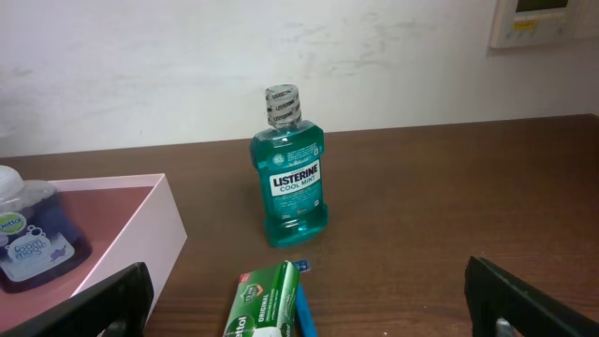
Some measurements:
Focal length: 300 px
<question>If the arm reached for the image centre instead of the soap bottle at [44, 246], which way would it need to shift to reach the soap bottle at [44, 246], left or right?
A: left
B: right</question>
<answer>A</answer>
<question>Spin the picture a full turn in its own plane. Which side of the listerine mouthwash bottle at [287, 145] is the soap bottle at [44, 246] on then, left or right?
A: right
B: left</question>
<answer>B</answer>
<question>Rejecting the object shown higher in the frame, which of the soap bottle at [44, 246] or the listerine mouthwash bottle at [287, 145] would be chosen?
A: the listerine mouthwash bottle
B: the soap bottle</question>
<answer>B</answer>
